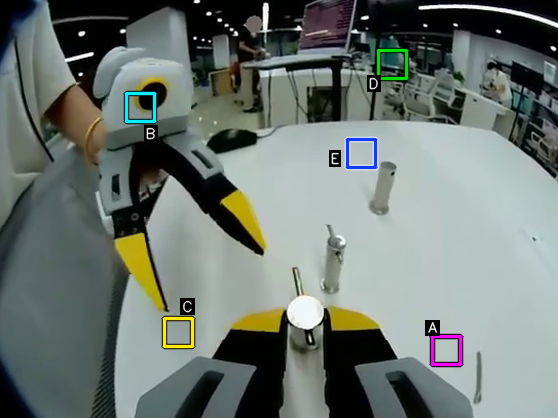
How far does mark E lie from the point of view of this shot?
Approximately 37.4 centimeters.

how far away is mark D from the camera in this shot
Approximately 129.6 centimeters.

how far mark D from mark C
Approximately 197.7 centimeters.

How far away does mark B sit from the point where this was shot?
Approximately 11.9 centimeters.

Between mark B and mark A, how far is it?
Approximately 30.6 centimeters.

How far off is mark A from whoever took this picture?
Approximately 11.3 centimeters.

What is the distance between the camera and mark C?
Approximately 16.0 centimeters.

